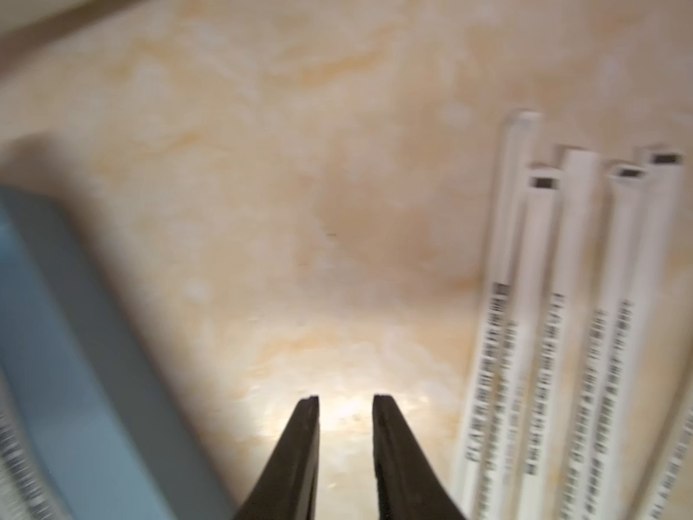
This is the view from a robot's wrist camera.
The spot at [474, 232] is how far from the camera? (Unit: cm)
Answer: Roughly 16.4 cm.
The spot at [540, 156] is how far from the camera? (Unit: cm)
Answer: Roughly 15.9 cm.
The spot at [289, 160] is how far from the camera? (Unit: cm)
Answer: Roughly 17.3 cm.
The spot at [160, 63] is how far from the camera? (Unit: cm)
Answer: Roughly 17.9 cm.
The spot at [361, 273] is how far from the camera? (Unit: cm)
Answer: Roughly 17.1 cm.
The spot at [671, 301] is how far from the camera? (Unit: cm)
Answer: Roughly 15.2 cm.
